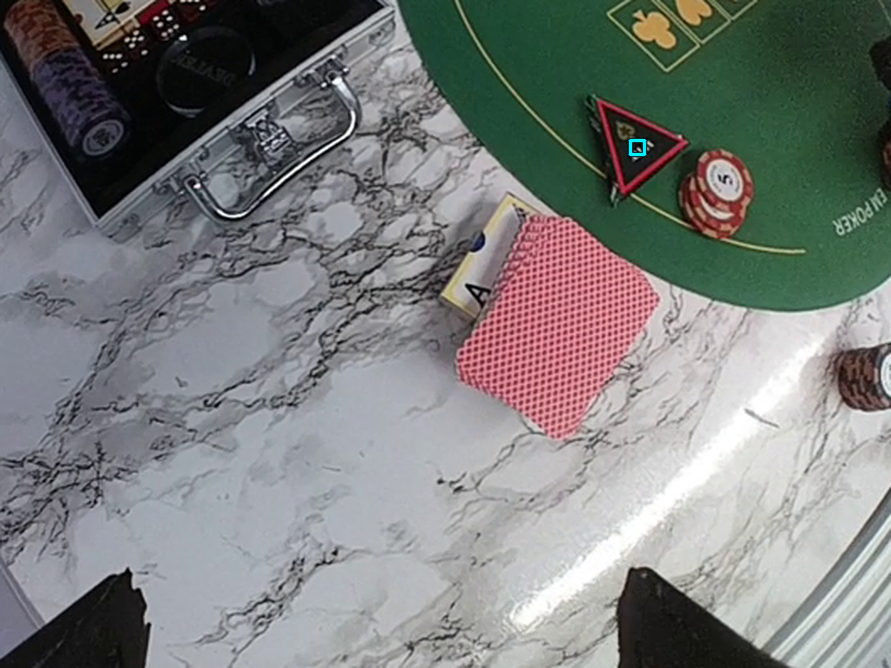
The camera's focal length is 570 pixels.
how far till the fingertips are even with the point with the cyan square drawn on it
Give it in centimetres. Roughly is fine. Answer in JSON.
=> {"estimate_cm": 24}
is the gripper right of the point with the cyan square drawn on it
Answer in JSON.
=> {"estimate": false}
